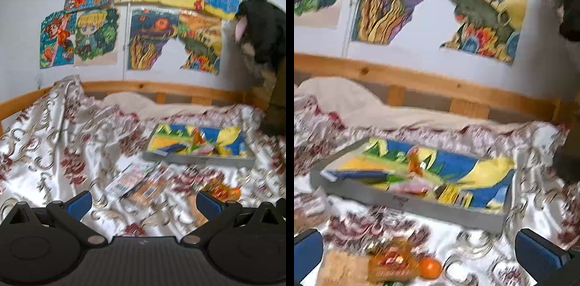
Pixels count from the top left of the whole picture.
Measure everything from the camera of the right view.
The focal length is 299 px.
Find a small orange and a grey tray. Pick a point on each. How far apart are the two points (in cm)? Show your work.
Small orange: pixel (430, 267), depth: about 35.5 cm
Grey tray: pixel (416, 202), depth: about 46.1 cm
Gap in the image plane: about 7.2 cm
Depth gap = 46.1 - 35.5 = 10.6 cm
Straight-line distance = sqrt(gap in the image plane^2 + depth gap^2) = sqrt(7.2^2 + 10.6^2) = 12.8 cm
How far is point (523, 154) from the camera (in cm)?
69.0
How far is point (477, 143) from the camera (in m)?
0.75
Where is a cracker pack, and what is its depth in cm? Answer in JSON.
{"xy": [344, 273], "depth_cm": 32.1}
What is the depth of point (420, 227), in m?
0.44
